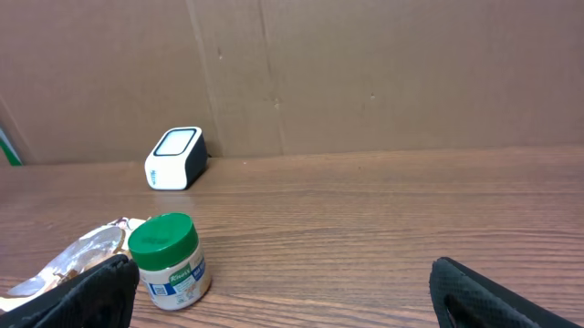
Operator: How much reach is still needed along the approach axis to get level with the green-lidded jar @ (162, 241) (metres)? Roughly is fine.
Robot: 0.16 metres.
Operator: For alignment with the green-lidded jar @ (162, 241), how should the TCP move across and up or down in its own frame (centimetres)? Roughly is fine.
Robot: 13 centimetres to the left and 12 centimetres down.
